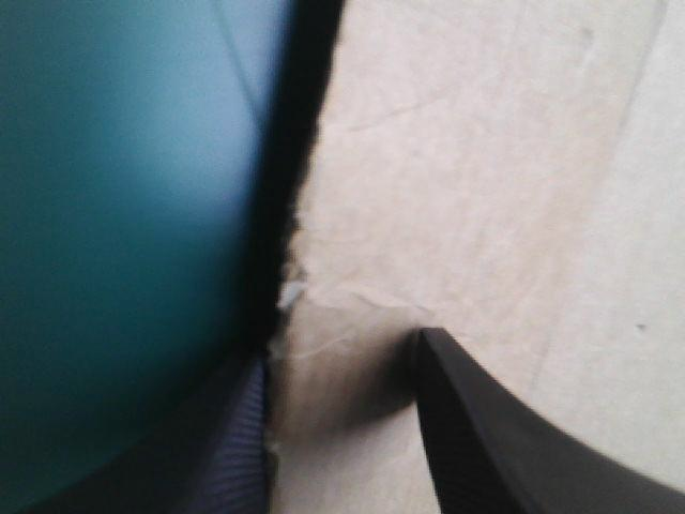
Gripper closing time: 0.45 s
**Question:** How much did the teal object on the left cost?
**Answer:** Can't tell from the photo.

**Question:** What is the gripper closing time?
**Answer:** The gripper closing time is 0.45 s.

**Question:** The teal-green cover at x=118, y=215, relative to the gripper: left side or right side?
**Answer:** Left.

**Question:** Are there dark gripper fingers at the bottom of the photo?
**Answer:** Yes, there are.

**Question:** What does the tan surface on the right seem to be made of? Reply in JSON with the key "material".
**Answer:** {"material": "cardboard"}

